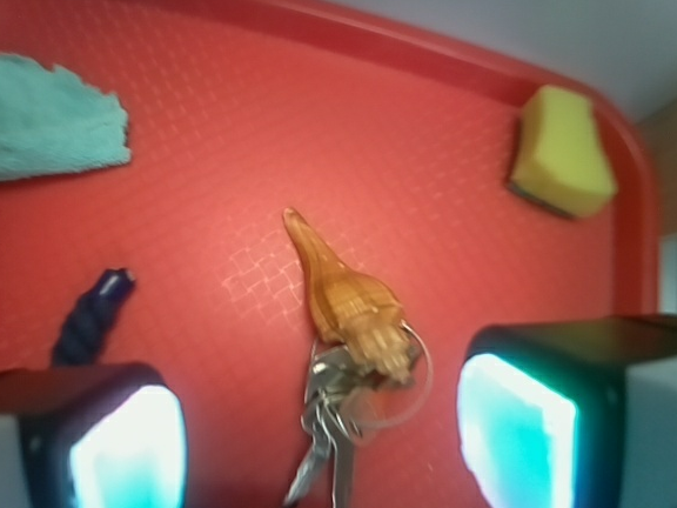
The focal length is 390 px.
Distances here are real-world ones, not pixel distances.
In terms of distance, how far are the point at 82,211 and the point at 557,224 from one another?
23.5cm

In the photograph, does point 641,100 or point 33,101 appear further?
point 641,100

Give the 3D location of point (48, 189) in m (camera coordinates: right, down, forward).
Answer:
(-0.131, -0.029, 0.164)

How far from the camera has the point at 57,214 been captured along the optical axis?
0.533 feet

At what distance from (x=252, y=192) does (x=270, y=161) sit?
1.8 cm

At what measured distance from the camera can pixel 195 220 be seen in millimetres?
173

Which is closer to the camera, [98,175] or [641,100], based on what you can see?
[98,175]

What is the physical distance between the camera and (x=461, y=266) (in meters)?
0.191

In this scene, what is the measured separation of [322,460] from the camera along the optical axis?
0.514ft

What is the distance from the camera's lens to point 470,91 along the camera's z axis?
0.212 m

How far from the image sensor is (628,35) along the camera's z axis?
0.591 feet

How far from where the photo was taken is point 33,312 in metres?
0.153

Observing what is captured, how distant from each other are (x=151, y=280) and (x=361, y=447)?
11.5cm

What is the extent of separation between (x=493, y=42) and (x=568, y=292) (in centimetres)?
13.7

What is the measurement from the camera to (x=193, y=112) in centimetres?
18.4

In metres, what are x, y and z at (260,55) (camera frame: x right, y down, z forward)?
(-0.040, -0.103, 0.196)

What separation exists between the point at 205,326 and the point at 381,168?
0.112 m

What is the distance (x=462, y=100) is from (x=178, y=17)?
6.26 inches

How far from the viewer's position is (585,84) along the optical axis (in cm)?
21.2

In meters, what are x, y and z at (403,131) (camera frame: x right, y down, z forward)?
(0.034, -0.064, 0.201)
